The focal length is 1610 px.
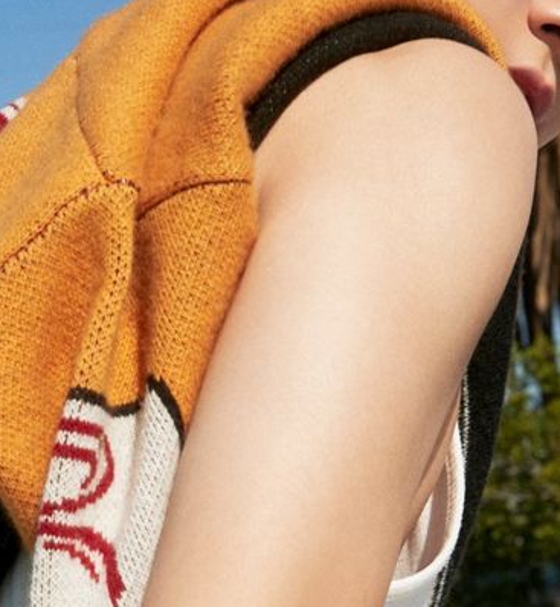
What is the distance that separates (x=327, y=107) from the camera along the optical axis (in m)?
0.94

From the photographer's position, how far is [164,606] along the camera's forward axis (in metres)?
0.82

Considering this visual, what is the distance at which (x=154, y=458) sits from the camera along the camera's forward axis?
0.92 meters

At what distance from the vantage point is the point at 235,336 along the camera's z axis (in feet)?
2.86

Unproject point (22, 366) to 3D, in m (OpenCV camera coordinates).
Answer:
(-0.15, 0.04, 0.95)

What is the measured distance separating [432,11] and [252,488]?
364 millimetres

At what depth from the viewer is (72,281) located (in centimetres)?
95

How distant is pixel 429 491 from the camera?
1.05 meters

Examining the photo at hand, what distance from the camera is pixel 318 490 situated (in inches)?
32.1

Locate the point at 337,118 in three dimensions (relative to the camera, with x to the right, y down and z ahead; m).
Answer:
(0.03, -0.11, 0.92)

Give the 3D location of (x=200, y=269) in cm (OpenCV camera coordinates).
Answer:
(-4, -2, 90)

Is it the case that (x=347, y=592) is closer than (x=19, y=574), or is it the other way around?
(x=347, y=592)

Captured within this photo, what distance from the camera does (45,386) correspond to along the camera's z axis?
96cm

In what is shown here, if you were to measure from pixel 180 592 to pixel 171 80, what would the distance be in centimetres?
35

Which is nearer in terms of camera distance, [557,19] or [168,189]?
[168,189]

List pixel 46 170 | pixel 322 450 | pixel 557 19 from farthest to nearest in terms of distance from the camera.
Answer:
pixel 557 19 > pixel 46 170 > pixel 322 450

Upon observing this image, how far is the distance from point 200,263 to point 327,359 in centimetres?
11

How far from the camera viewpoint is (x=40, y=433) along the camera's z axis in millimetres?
956

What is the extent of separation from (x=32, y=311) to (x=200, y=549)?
0.21m

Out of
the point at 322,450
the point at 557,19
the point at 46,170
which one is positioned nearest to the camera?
the point at 322,450

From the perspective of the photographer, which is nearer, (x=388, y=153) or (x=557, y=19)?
(x=388, y=153)

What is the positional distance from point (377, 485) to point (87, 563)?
191 millimetres

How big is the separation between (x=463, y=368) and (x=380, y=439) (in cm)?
10
